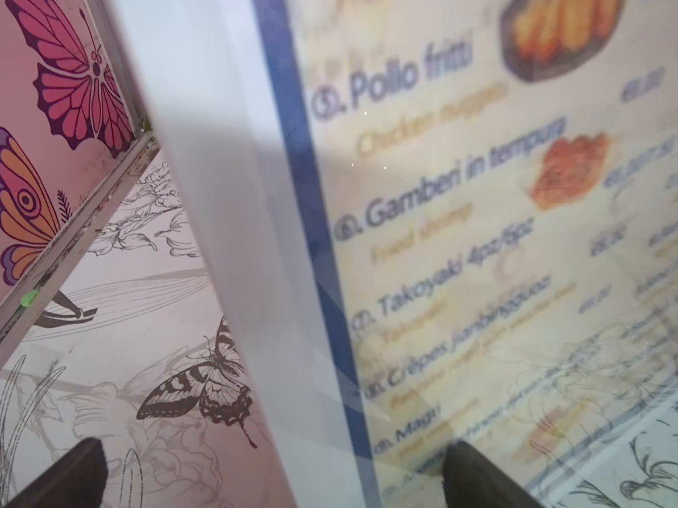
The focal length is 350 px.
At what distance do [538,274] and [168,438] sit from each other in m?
0.175

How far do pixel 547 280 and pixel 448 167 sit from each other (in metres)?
0.045

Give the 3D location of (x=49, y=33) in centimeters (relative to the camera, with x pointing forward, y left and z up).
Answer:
(29.6, 27.8, 20.1)

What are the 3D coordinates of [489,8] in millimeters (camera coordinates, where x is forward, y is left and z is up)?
(59, -22, 35)

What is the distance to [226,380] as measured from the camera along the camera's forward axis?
188mm

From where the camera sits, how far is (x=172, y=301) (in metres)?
0.222

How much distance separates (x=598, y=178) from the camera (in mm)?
87

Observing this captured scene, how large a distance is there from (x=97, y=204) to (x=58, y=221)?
4.1 centimetres

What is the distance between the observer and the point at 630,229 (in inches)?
4.00

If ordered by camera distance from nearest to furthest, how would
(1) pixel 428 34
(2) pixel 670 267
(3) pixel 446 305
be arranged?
(1) pixel 428 34, (3) pixel 446 305, (2) pixel 670 267

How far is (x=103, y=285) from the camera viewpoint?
0.757ft

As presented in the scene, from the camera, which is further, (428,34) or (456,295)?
(456,295)

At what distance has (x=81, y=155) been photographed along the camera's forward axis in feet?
1.128

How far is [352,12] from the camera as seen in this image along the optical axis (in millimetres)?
49

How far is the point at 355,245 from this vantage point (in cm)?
6.1

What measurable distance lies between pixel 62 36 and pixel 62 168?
4.80 inches

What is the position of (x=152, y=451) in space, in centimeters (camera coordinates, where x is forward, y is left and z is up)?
(16.0, 9.4, -9.4)

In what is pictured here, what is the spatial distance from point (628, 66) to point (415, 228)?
0.051 metres

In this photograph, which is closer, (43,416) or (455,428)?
(455,428)

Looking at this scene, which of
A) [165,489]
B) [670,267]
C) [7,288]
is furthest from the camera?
[7,288]

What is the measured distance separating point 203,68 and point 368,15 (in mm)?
24

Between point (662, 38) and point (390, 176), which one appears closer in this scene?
point (390, 176)

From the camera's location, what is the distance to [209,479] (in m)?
0.155
